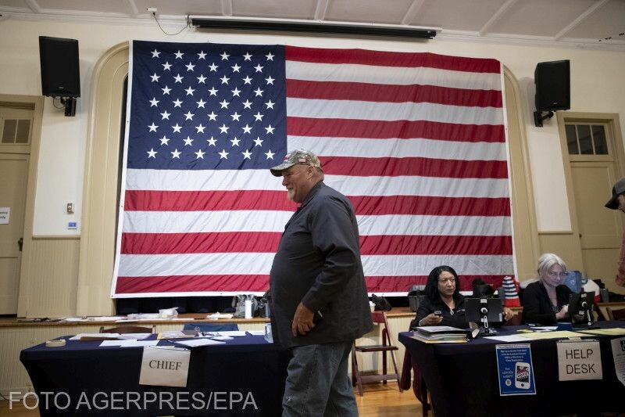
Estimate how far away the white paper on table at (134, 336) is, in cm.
263.3
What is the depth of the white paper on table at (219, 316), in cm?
444.5
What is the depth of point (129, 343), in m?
2.361
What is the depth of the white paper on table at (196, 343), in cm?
234.4
